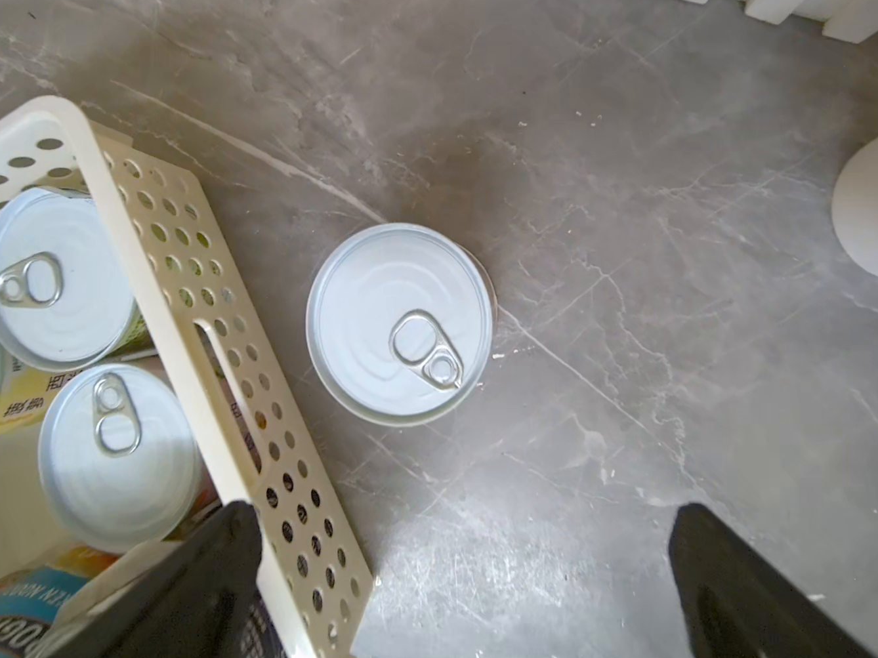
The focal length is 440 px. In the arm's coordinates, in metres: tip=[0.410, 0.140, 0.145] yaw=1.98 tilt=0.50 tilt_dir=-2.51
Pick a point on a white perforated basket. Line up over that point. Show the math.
White perforated basket: at (30, 155)
Going straight down, the gripper lands at: (485, 383)
Offset right in the image ~ -0.191 m
Offset up in the image ~ 0.098 m
Image right, in the arm's axes = (cos(yaw), sin(yaw)) = (cos(1.98), sin(1.98)) = (-0.398, 0.917)
Image up, in the arm's axes = (-sin(yaw), cos(yaw)) = (-0.917, -0.398)
Move = offset right * image right + offset up * image up = -0.191 * (-0.398, 0.917) + 0.098 * (-0.917, -0.398) = (-0.014, -0.214) m
Target = tip + move = (0.410, 0.140) + (-0.014, -0.214) = (0.396, -0.074) m
Length of the move = sqrt((-0.014)**2 + (-0.214)**2) = 0.214 m
Lined up before the move (within 0.02 m)? 0.214 >= 0.02, so no
